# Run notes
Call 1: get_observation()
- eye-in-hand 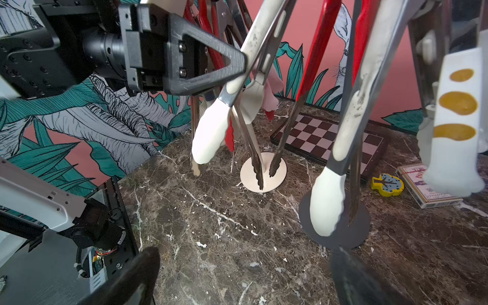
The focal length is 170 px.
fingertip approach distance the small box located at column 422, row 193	21.8cm.
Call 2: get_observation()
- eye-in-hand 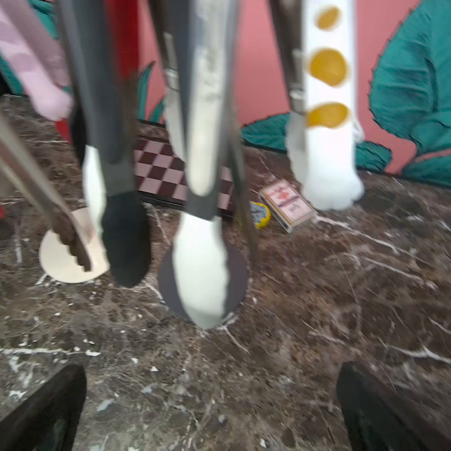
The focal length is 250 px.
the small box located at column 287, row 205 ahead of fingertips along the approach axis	36.4cm.
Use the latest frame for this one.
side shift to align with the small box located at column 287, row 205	14.0cm to the right.
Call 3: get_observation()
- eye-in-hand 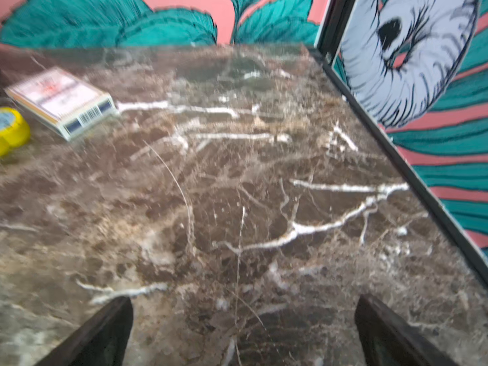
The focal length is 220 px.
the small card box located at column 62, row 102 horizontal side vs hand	Left.
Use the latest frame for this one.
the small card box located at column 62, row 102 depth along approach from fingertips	17.6cm.
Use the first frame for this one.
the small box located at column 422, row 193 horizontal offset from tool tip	36.4cm to the right.
